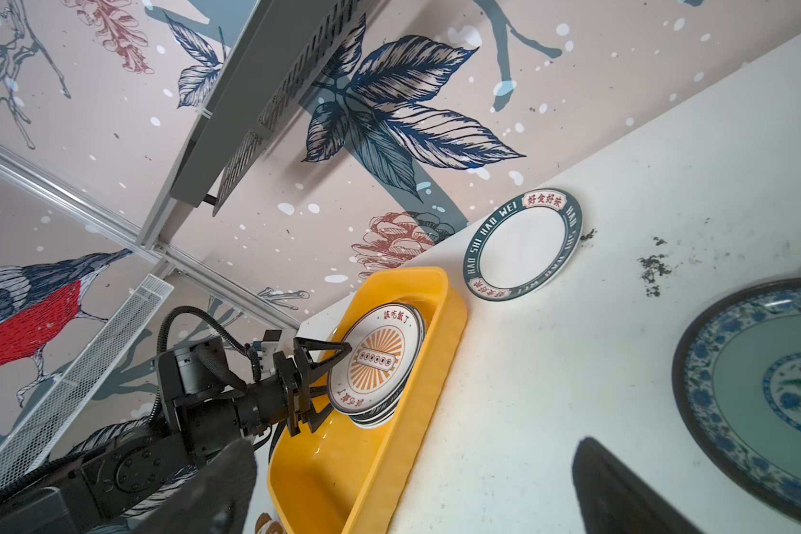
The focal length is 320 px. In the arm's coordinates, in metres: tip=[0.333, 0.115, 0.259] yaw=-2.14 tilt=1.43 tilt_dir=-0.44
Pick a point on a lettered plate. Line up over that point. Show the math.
Lettered plate: at (524, 245)
Going straight down, the gripper lands: below the picture
Offset right in the picture ≈ 0.013 m
Offset up in the picture ≈ 0.338 m
Picture right, in the arm's axes = (cos(yaw), sin(yaw)) = (cos(-2.14), sin(-2.14)) = (-0.539, -0.842)
Picture up, in the arm's axes = (-sin(yaw), cos(yaw)) = (0.842, -0.539)
Move = offset right · picture right + offset up · picture up = 0.013 · (-0.539, -0.842) + 0.338 · (0.842, -0.539) = (0.278, -0.193) m
Goal = tip + move = (0.333, 0.115) + (0.278, -0.193) = (0.611, -0.078) m
Distance to move = √(0.278² + (-0.193)²) = 0.338 m
Lined up before moving (within 0.02 m)? 0.338 ≥ 0.02, so no
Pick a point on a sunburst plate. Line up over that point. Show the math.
Sunburst plate: at (375, 363)
Going straight down, the gripper lands: below the picture
Offset right in the picture ≈ -0.256 m
Offset up in the picture ≈ 0.270 m
Picture right, in the arm's axes = (cos(yaw), sin(yaw)) = (cos(-2.14), sin(-2.14)) = (-0.539, -0.842)
Picture up, in the arm's axes = (-sin(yaw), cos(yaw)) = (0.842, -0.539)
Move = offset right · picture right + offset up · picture up = -0.256 · (-0.539, -0.842) + 0.270 · (0.842, -0.539) = (0.365, 0.070) m
Goal = tip + move = (0.333, 0.115) + (0.365, 0.070) = (0.698, 0.185) m
Distance to move = √(0.365² + 0.070²) = 0.372 m
Lined up before moving (within 0.02 m)? 0.372 ≥ 0.02, so no
